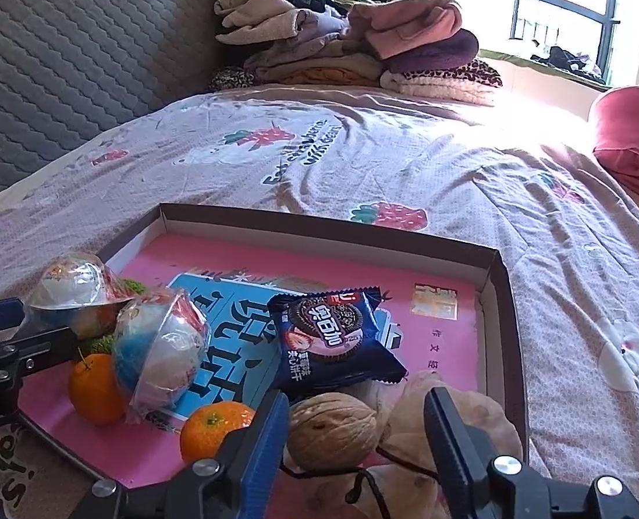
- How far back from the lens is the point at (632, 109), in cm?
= 46
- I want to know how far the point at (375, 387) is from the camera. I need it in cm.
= 16
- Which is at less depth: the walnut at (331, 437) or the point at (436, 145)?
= walnut at (331, 437)
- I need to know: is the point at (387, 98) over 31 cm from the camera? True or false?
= True
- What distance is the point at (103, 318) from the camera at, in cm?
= 18
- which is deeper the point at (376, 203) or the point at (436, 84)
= point at (436, 84)
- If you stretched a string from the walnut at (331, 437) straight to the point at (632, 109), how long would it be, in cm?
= 79
